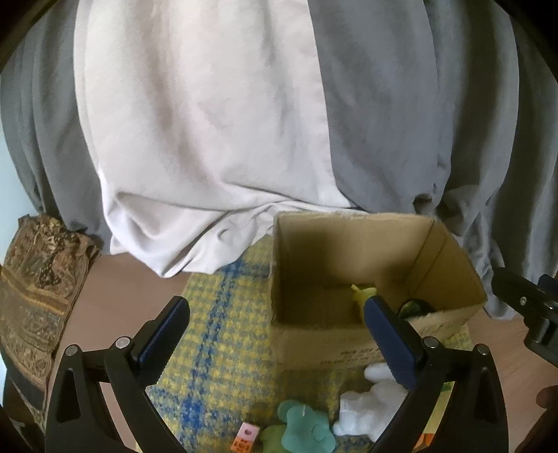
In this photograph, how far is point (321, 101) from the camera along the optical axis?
300mm

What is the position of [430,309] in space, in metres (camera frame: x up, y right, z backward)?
(-0.103, 0.214, -0.231)

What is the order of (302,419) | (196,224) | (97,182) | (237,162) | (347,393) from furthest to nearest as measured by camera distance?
1. (97,182)
2. (196,224)
3. (237,162)
4. (347,393)
5. (302,419)

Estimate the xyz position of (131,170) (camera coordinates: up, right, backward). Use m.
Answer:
(0.089, -0.197, -0.233)

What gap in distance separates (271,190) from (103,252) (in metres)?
0.482

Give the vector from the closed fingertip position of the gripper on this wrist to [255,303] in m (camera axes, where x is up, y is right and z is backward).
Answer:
(-0.073, -0.033, -0.202)

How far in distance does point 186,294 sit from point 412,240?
1.246 feet

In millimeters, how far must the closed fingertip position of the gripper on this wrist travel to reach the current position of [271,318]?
34

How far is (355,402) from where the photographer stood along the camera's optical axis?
0.168m

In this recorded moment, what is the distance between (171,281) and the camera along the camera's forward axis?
374mm

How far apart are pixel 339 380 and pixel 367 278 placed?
16.7 centimetres

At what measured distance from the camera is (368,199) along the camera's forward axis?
1.255 feet

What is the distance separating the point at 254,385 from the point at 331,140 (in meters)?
0.400

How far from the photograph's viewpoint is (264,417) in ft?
0.642

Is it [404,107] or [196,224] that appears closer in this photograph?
[404,107]

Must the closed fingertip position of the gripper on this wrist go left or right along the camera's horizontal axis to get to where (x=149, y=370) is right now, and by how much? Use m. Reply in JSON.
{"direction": "left", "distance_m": 0.048}

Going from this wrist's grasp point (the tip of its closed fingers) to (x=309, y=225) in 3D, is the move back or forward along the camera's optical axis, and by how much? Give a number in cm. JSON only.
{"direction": "forward", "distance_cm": 13.2}

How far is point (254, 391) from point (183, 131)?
0.375 m

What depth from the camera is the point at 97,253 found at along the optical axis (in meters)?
0.431

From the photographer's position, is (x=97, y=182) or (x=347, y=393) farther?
(x=97, y=182)

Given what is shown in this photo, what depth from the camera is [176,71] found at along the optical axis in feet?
0.695

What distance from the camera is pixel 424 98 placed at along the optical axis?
0.188 meters

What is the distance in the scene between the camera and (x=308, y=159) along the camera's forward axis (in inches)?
13.96

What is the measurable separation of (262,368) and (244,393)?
0.044m

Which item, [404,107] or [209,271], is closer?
[404,107]

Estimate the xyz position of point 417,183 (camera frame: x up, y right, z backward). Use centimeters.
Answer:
(8.7, 23.1, -28.9)

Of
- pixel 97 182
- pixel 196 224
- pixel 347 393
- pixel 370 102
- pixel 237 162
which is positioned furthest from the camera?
pixel 97 182
